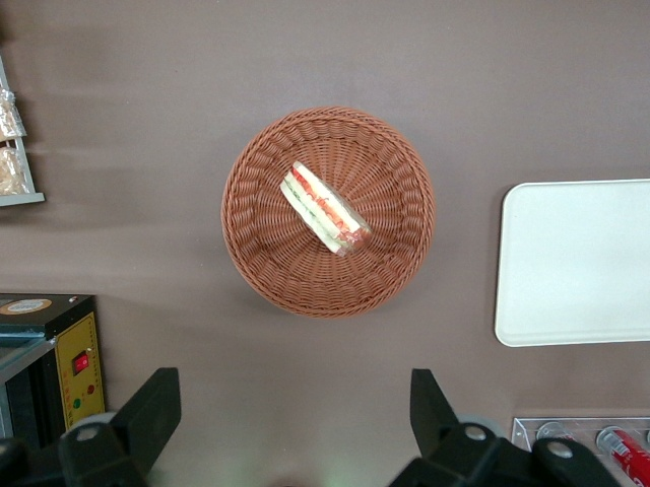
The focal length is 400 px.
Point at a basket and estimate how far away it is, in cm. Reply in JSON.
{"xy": [253, 245], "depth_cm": 58.1}
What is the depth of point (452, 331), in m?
0.644
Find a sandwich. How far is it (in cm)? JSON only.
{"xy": [326, 208], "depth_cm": 49.3}
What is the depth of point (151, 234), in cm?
59.9
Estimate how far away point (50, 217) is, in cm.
58.9
